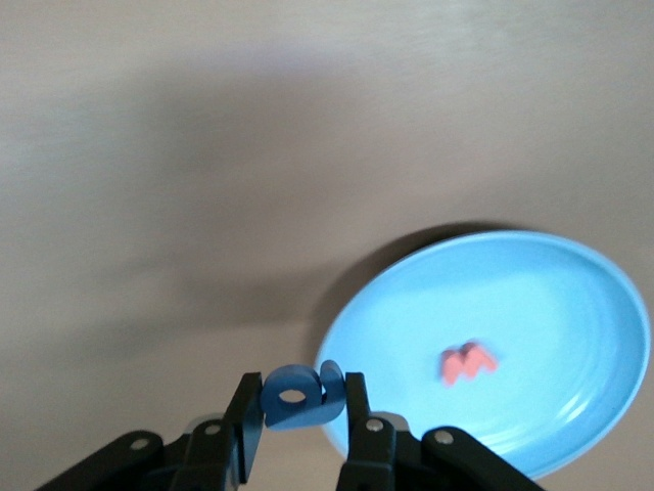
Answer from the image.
Can the hand, opened 1.3 inches, get around the red letter at <468, 362>?
A: No
B: Yes
=> B
I need to know which is nearer the camera, the sky blue plate at <532, 296> or the dark blue letter at <295, 396>.
A: the sky blue plate
B: the dark blue letter
=> B
For the log: distance between the red letter at <468, 362> and the dark blue letter at <295, 396>?
A: 5.3 inches
B: 1.3 inches
C: 2.7 inches
=> A
What's the distance to the red letter at <468, 362> from the camera position?
A: 9.7 inches
B: 6.0 inches
C: 15.7 inches
=> A
Roughly how long would you say the red letter at <468, 362> is?
A: 1.3 inches
B: 2.7 inches
=> A
